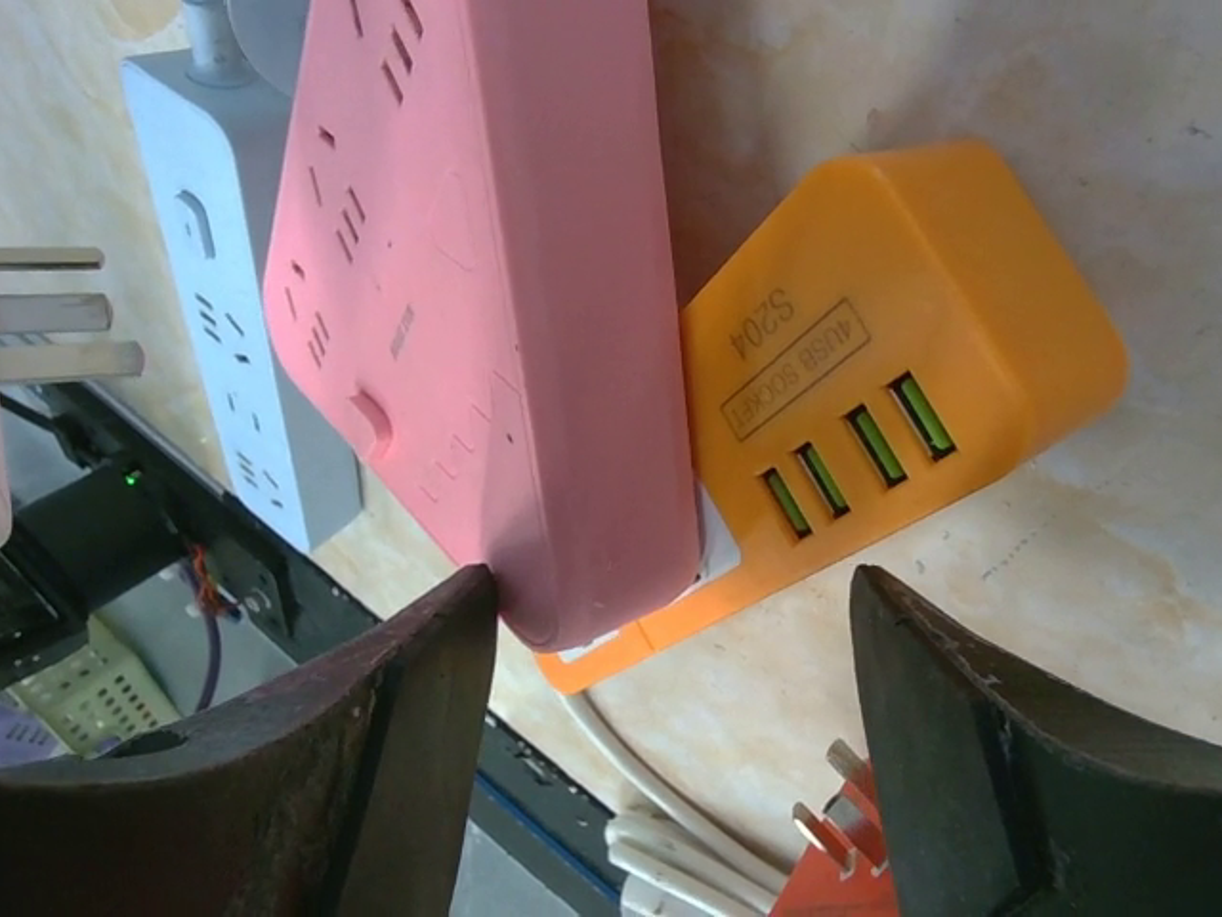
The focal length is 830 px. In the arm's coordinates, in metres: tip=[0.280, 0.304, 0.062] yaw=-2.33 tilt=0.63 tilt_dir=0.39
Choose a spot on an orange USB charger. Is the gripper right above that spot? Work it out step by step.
Orange USB charger: pixel (904, 352)
Going straight down, the gripper lands at: (677, 578)
Offset right in the picture ≈ 0.032 m
Offset up in the picture ≈ 0.052 m
Picture right, in the arm's axes = (cos(yaw), sin(yaw)) = (cos(-2.33), sin(-2.33)) = (-0.688, -0.725)
Picture up, in the arm's axes = (-sin(yaw), cos(yaw)) = (0.725, -0.688)
Move = offset right * picture right + offset up * picture up = 0.032 * (-0.688, -0.725) + 0.052 * (0.725, -0.688) = (0.016, -0.059) m
New position = tip + move = (0.280, 0.304) + (0.016, -0.059) = (0.296, 0.245) m
Length of the move = sqrt(0.016^2 + (-0.059)^2) = 0.061 m
Lined up (within 0.02 m)? 0.061 >= 0.02, so no
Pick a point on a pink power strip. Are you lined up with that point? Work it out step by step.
Pink power strip: pixel (470, 291)
Going straight down, the gripper lands at: (677, 578)
Offset right in the picture ≈ -0.030 m
Offset up in the picture ≈ 0.052 m
Picture right, in the arm's axes = (cos(yaw), sin(yaw)) = (cos(-2.33), sin(-2.33)) = (-0.688, -0.725)
Picture up, in the arm's axes = (-sin(yaw), cos(yaw)) = (0.725, -0.688)
Move = offset right * picture right + offset up * picture up = -0.030 * (-0.688, -0.725) + 0.052 * (0.725, -0.688) = (0.058, -0.014) m
New position = tip + move = (0.280, 0.304) + (0.058, -0.014) = (0.338, 0.290) m
Length of the move = sqrt(0.058^2 + (-0.014)^2) = 0.060 m
Lined up (within 0.02 m)? 0.060 >= 0.02, so no
